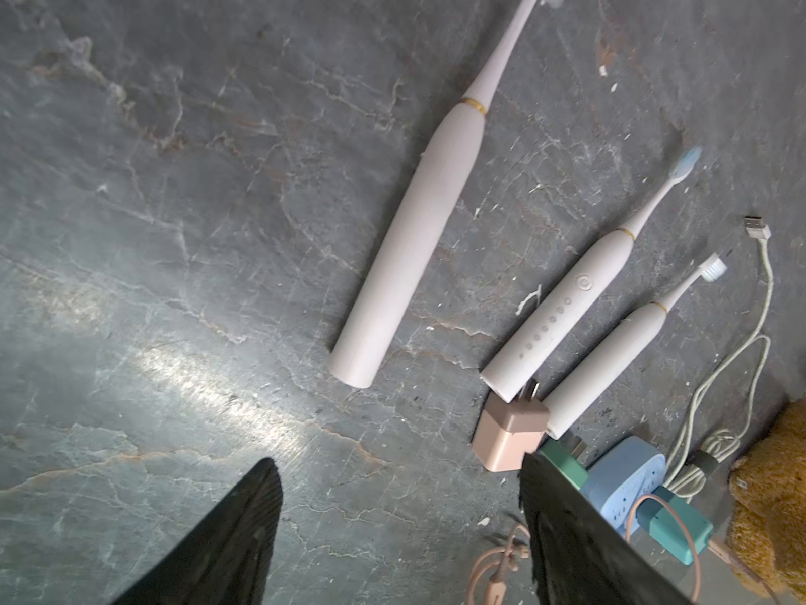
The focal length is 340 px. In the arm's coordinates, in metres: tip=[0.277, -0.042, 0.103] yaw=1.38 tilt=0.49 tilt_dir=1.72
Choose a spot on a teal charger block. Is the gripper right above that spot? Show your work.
Teal charger block: at (653, 518)
Going straight down, the gripper lands at: (326, 349)
Error right in the image ≈ 0.291 m
Error up in the image ≈ -0.222 m
Image right, in the arm's axes = (cos(yaw), sin(yaw)) = (cos(1.38), sin(1.38)) = (0.190, 0.982)
Image up, in the arm's axes = (-sin(yaw), cos(yaw)) = (-0.982, 0.190)
Move = error right × image right + error up × image up = 0.291 × (0.190, 0.982) + (-0.222) × (-0.982, 0.190) = (0.273, 0.244) m
New position = tip + move = (0.277, -0.042) + (0.273, 0.244) = (0.550, 0.202) m
Length of the move = √(0.273² + 0.244²) = 0.366 m
Lined up (within 0.02 m)? 0.366 ≥ 0.02, so no
